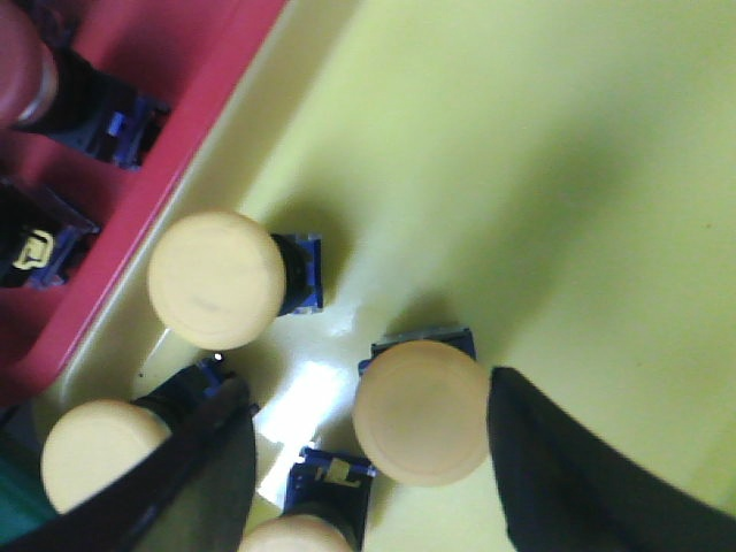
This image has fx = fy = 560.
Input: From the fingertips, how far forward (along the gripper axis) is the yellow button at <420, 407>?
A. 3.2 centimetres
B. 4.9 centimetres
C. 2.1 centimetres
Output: A
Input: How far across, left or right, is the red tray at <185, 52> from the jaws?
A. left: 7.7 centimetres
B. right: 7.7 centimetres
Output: A
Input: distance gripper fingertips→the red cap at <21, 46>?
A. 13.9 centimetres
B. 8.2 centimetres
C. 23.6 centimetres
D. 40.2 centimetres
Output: A
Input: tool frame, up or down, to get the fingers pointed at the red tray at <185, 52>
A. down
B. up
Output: B
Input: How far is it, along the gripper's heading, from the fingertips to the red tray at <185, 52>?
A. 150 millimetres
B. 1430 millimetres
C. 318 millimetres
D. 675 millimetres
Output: A
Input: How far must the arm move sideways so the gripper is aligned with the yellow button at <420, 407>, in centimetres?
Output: Right: 1.2 centimetres
